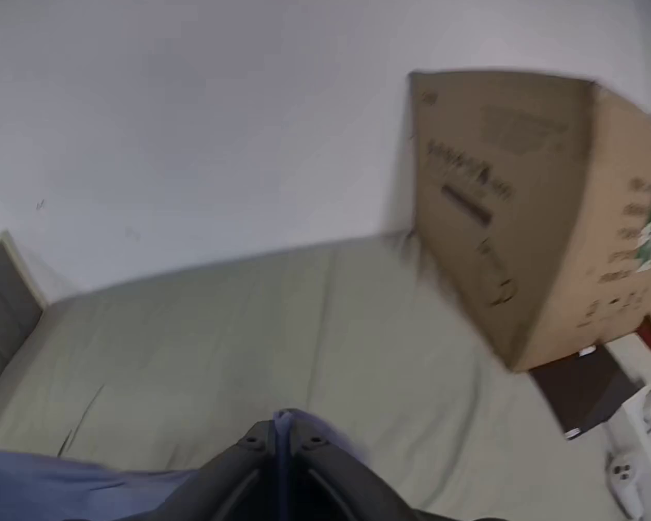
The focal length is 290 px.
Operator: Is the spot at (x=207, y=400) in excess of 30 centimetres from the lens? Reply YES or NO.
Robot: YES
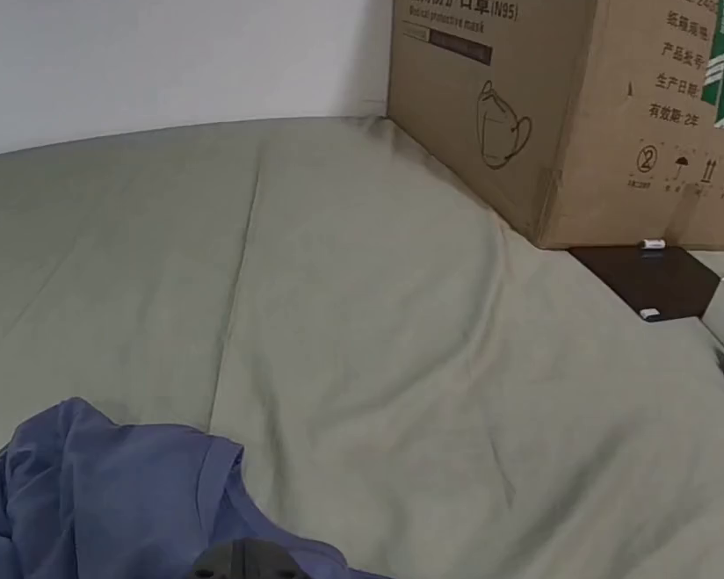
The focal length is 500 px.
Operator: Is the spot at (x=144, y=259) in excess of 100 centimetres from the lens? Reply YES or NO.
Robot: NO
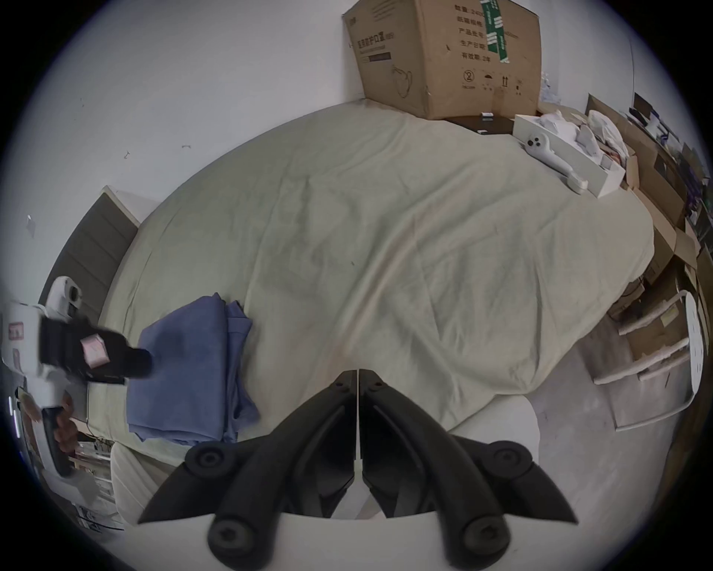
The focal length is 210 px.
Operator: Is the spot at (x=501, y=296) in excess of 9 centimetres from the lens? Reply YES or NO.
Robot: YES
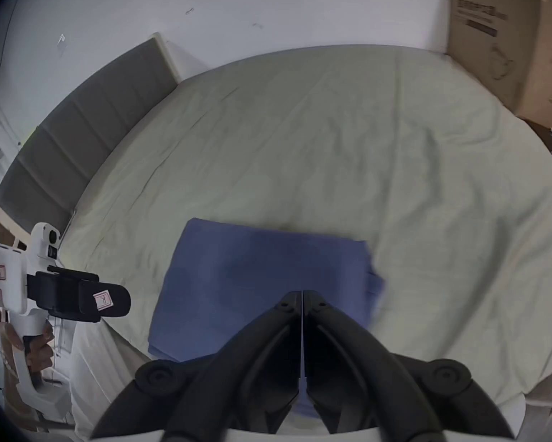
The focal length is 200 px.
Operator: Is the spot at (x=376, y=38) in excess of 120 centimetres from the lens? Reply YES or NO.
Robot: NO
